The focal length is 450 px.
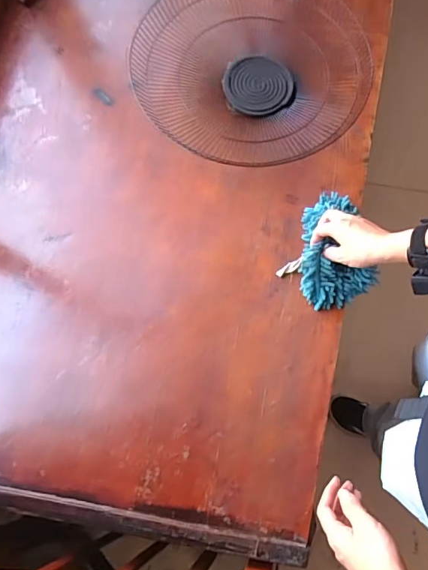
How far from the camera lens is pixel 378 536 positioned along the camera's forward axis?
41.7cm

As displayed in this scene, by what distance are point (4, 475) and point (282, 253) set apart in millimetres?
536

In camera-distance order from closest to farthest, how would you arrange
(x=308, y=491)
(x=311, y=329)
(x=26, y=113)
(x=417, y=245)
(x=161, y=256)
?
(x=417, y=245) < (x=308, y=491) < (x=311, y=329) < (x=161, y=256) < (x=26, y=113)

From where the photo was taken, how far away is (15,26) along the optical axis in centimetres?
99.5

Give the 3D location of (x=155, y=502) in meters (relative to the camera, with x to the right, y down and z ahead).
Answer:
(-0.070, 0.318, 0.672)

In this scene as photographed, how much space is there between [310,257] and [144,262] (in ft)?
0.917

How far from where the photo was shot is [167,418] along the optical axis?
2.311ft

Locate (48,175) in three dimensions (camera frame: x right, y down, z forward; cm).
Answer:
(-26.2, -18.5, 87.9)

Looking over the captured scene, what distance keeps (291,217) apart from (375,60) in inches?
13.71

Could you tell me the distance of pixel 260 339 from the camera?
0.715m

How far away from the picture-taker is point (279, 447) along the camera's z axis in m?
0.659

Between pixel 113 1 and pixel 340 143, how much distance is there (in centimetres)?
53.0

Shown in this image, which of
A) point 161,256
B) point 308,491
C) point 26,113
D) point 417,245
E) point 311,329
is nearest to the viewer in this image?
point 417,245

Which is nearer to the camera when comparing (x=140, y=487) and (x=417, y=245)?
(x=417, y=245)

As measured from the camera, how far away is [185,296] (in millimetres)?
755

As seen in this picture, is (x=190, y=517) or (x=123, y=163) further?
(x=123, y=163)

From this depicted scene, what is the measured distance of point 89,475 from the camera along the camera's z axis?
0.707 meters

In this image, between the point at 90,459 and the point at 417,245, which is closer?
the point at 417,245

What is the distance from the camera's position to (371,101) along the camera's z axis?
78.6 centimetres

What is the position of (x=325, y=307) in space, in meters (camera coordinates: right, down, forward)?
(0.189, 0.038, 0.694)

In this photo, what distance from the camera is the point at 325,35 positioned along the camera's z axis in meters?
0.832

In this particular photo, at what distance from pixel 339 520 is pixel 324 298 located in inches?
12.73

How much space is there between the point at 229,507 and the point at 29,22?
3.190ft
